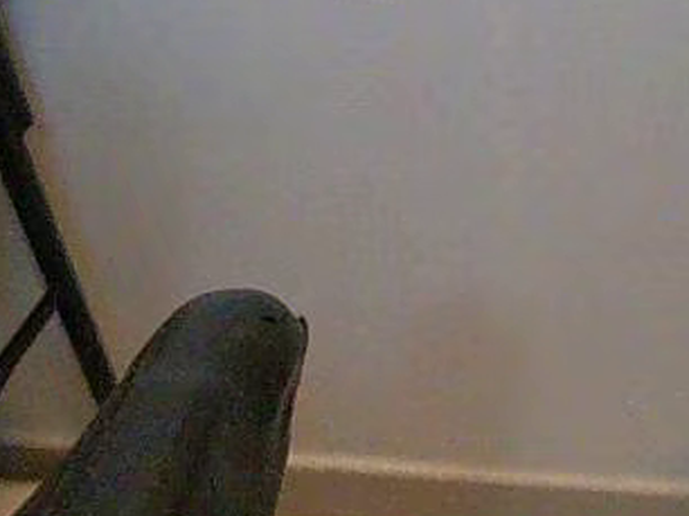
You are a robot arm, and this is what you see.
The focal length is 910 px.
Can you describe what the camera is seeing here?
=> The view is blurry and mostly shows a plain, pale wall with a strip running along its base. A dark, rounded object rises from the bottom, and dark slanted bars are visible at the left edge.
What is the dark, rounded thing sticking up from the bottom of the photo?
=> It's a dark grey object with a rounded tip, possibly a finger of the gripper, but I can't tell for sure.
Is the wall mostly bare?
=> Yes, the wall is plain with nothing hanging on it.
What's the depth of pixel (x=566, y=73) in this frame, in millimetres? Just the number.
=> 652
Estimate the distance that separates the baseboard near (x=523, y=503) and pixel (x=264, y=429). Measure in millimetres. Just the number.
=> 886
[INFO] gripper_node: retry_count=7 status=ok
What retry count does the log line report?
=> The log line reports a retry count of 7.
